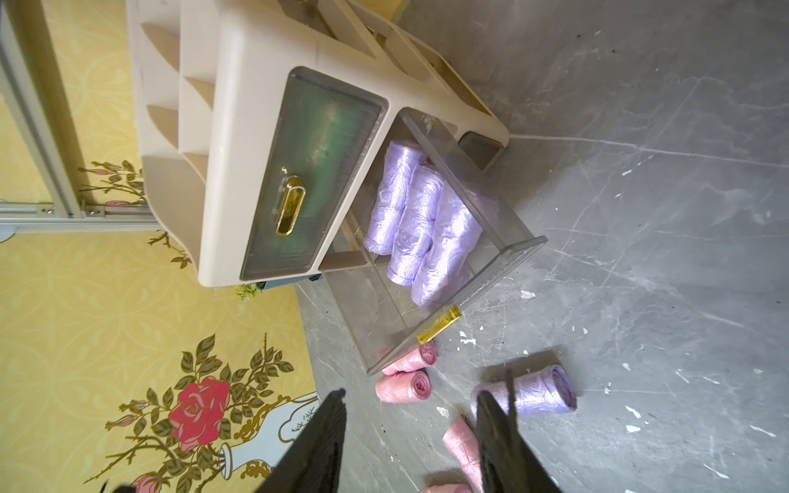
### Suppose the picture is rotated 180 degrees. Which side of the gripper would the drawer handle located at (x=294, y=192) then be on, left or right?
Right

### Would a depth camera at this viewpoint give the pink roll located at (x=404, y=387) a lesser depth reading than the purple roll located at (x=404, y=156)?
No

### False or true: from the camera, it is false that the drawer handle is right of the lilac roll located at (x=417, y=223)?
True

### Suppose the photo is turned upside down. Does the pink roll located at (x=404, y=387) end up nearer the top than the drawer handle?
Yes

